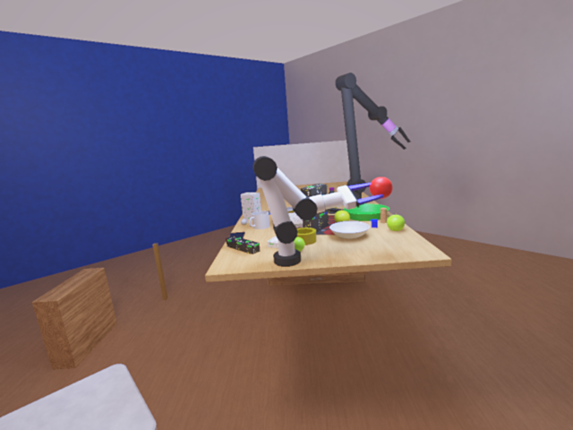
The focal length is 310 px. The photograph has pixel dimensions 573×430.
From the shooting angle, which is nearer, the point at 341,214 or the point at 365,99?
the point at 341,214

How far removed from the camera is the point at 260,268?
1.136m

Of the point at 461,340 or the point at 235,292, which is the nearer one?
the point at 461,340

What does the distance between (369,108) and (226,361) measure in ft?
5.833

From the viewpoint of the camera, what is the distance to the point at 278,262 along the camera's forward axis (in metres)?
1.132

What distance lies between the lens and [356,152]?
1.854 m

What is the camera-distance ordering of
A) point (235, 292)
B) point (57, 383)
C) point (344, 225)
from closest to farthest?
point (344, 225) < point (57, 383) < point (235, 292)

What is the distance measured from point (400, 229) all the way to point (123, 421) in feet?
4.144

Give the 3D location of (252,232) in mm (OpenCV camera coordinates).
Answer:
(-170, 88, 1582)

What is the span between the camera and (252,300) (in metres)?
2.626

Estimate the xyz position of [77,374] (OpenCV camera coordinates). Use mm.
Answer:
(-1272, 973, 1906)

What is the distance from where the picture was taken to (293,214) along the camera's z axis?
1.795 metres

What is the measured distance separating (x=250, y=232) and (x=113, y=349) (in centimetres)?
139.3

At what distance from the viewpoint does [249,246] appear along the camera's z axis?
4.186 ft

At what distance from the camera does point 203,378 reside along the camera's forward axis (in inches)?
70.77

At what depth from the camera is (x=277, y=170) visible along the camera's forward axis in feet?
3.537

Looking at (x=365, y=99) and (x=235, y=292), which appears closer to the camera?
(x=365, y=99)

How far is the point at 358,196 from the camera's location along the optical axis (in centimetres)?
192.2

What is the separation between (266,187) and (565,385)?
1.806 meters

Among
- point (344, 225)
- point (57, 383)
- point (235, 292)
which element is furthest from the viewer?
point (235, 292)

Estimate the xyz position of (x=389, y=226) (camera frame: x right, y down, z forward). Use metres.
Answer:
(0.464, 0.051, 1.417)

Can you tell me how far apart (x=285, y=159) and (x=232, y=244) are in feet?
5.700

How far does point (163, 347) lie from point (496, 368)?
201.1 centimetres
